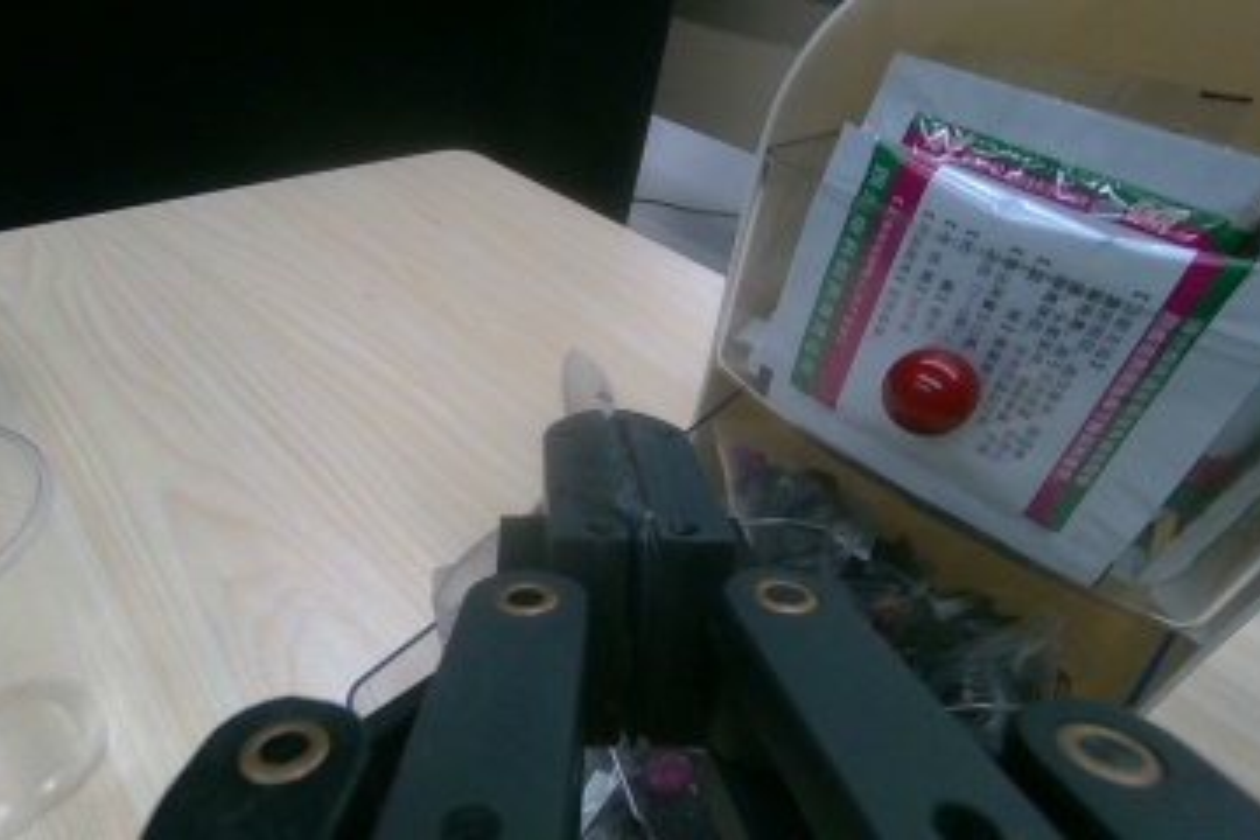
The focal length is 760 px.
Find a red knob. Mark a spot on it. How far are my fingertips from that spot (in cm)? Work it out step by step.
Where the fingertips would meet: pixel (598, 464), depth ≈ 11.2 cm
Red knob: pixel (929, 386), depth ≈ 14.6 cm
Ahead = object depth − fingertip depth = 14.6 − 11.2 = 3.4 cm
Right of the fingertips ≈ 6.6 cm
Down from the fingertips ≈ -1.3 cm
Total distance = √(ahead² + right² + down²) = √(3.4² + 6.6² + (-1.3)²) = 7.5 cm
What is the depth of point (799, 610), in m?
0.070
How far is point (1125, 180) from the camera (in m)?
0.142
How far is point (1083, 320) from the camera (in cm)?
13.4
